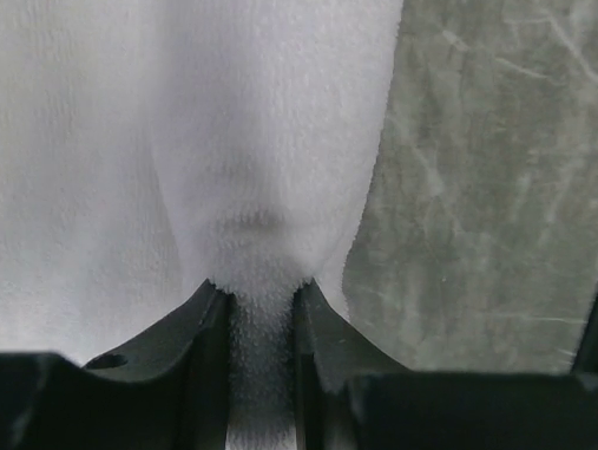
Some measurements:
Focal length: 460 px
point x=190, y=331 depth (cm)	9.2
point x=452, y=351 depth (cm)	20.9
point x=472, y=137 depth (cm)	17.7
